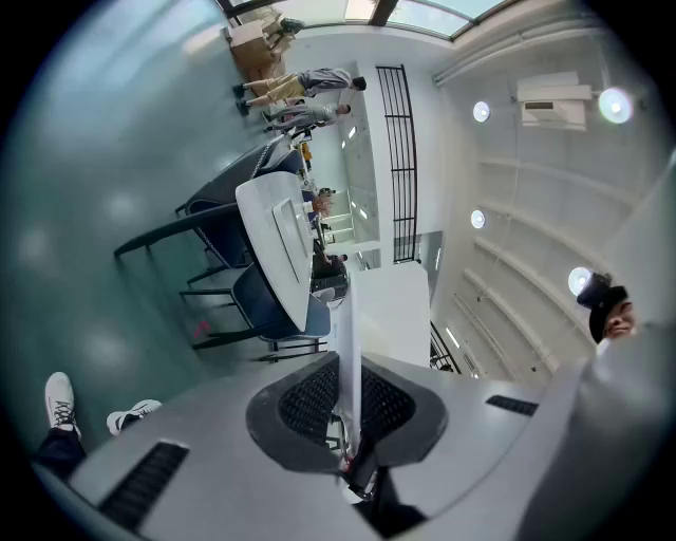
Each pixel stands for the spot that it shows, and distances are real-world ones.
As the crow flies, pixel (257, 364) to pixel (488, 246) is 6.2 meters.
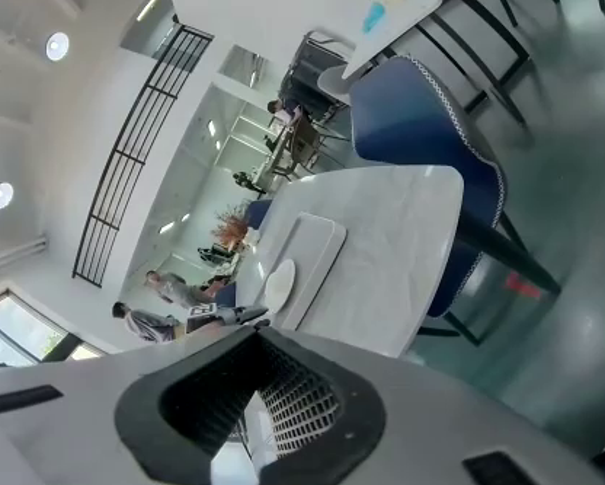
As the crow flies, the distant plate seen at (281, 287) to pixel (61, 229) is 5.4 meters.
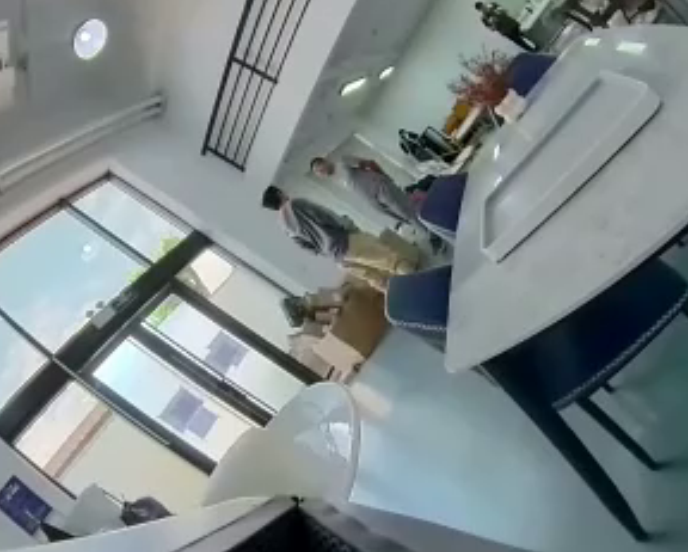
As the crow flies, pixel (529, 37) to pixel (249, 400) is 6.0 meters.
